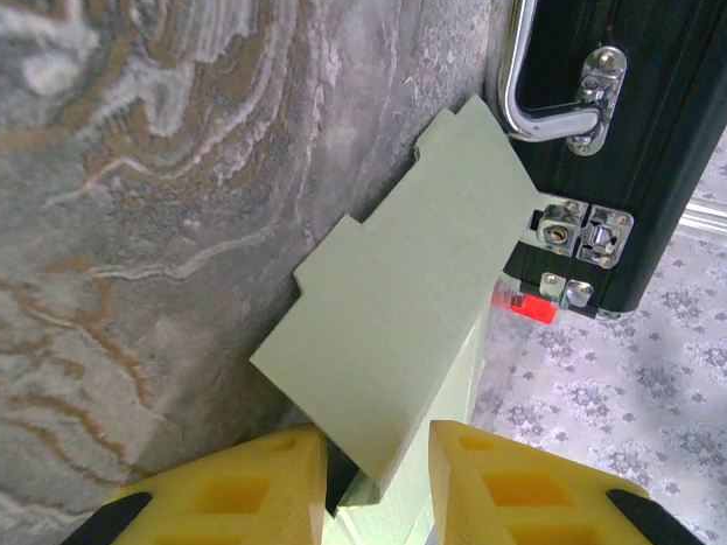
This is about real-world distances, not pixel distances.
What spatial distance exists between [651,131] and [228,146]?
0.14 meters

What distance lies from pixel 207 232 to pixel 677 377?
68.4 cm

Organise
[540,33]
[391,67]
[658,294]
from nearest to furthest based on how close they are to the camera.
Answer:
[391,67], [540,33], [658,294]

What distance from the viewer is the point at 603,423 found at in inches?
22.88

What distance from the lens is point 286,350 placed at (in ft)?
0.26

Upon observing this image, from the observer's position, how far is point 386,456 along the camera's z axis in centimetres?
8.7

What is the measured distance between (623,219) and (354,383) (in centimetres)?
13.5

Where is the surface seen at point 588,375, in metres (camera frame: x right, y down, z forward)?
(0.304, 0.139, 0.610)

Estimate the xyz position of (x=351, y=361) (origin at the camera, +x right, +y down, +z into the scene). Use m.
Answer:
(-0.002, 0.017, 0.087)

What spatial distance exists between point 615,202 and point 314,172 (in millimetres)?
135

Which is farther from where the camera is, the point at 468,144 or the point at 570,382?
the point at 570,382

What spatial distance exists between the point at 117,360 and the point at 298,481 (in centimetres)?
3.1

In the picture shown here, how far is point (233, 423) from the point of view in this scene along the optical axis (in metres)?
0.08

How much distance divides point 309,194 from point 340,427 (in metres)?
0.04

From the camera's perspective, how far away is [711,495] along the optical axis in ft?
1.70

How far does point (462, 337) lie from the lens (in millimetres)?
107

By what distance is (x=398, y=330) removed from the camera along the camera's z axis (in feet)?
0.31

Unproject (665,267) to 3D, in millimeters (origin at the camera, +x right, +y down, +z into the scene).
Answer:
(430, -7, 641)

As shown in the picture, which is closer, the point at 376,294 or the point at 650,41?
the point at 376,294

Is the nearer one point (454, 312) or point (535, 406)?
point (454, 312)

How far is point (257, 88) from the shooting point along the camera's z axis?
0.06m

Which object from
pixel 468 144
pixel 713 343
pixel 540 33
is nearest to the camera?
pixel 468 144

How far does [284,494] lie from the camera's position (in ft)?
0.21
